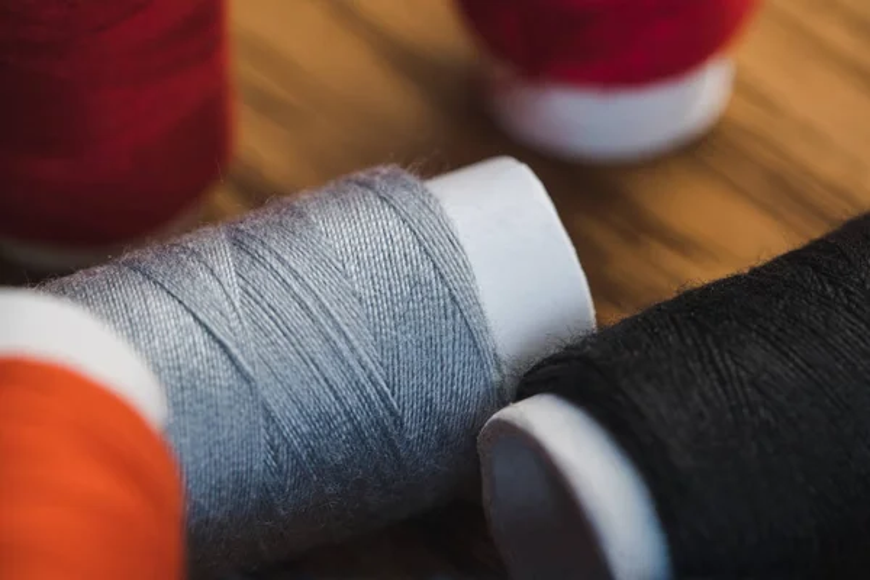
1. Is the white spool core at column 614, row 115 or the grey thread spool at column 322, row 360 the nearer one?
the grey thread spool
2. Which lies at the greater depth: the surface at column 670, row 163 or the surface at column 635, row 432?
the surface at column 670, row 163
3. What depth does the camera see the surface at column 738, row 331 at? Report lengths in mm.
139 millimetres
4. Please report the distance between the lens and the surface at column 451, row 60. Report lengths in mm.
202 millimetres
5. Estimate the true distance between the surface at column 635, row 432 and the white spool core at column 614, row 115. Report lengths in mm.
58 millimetres
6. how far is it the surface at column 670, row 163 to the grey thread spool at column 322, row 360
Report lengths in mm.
59 millimetres
